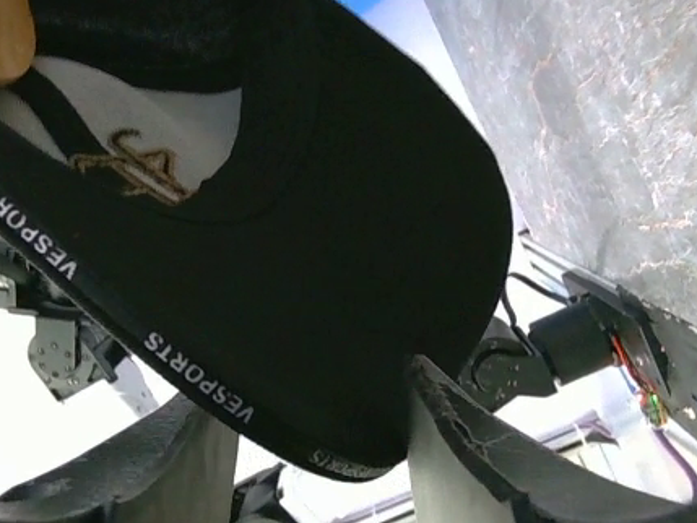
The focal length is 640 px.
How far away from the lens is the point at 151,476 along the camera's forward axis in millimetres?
76

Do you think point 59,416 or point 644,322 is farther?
point 59,416

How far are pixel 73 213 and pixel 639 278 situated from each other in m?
0.423

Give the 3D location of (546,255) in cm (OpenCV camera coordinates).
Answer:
(22.8, -0.6, 73.9)

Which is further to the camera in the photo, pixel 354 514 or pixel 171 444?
pixel 354 514

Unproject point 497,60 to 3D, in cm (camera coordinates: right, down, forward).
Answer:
(12.4, -16.6, 54.2)

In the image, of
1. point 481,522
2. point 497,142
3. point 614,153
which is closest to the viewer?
point 481,522

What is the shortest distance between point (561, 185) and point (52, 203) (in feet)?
1.606

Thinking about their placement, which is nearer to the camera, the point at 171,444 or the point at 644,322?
the point at 171,444

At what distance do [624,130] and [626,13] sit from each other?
3.04 inches

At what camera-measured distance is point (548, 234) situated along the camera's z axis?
0.680m

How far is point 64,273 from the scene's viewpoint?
0.106 metres

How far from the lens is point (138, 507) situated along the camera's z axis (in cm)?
6.6

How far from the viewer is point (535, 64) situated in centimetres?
45.0

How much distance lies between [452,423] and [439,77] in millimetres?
762

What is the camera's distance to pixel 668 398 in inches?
19.08

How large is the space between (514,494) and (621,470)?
0.961m

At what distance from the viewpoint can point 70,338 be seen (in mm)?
526

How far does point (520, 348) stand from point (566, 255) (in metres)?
0.154

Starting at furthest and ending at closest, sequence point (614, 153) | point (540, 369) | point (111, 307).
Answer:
point (540, 369) → point (614, 153) → point (111, 307)

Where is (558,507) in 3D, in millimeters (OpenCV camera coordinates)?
(21, 25, 64)

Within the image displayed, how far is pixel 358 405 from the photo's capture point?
0.433 feet

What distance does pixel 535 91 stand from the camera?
1.578 ft
